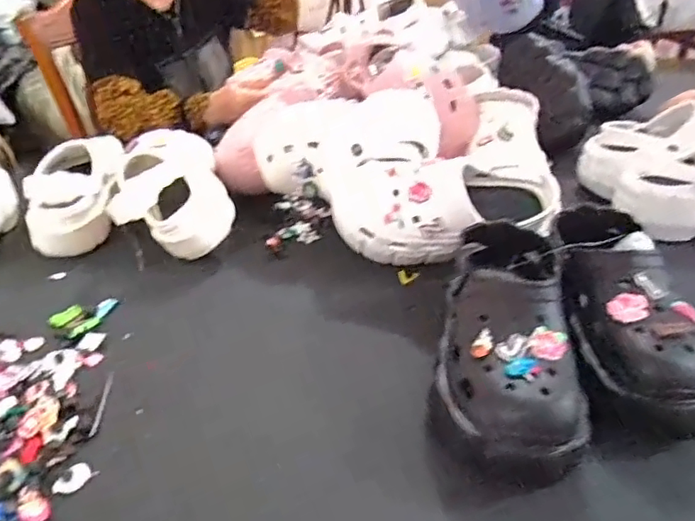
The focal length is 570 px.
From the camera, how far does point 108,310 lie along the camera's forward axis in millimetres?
612

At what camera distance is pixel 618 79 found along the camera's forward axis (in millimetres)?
1060

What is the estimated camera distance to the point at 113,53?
117.6cm

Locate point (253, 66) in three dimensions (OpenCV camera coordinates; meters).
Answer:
(-0.190, -0.386, 1.135)

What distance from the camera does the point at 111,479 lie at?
44.3 centimetres

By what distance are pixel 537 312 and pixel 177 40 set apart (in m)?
1.06

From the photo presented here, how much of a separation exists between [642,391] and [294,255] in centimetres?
40.6

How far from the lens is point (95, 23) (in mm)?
1138

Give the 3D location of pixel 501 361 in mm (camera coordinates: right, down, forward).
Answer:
(118, 79, 451)

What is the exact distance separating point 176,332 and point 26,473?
201 mm

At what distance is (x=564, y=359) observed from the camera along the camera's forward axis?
0.46m

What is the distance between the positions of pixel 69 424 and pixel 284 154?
407 millimetres

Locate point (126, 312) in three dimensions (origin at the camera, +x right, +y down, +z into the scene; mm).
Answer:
(-244, 58, 609)

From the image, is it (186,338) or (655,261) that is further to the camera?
(186,338)

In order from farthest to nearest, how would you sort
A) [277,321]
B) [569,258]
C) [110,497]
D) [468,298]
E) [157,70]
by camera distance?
[157,70] → [277,321] → [569,258] → [468,298] → [110,497]

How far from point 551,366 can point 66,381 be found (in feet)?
1.42

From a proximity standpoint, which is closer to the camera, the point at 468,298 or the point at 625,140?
the point at 468,298

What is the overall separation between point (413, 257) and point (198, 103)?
55.5 cm

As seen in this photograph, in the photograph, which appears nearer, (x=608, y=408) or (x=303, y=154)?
(x=608, y=408)

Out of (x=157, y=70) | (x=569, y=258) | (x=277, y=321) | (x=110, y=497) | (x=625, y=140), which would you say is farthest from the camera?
(x=157, y=70)

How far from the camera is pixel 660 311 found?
491 millimetres

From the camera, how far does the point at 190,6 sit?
1223mm

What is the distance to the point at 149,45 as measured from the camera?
1211mm
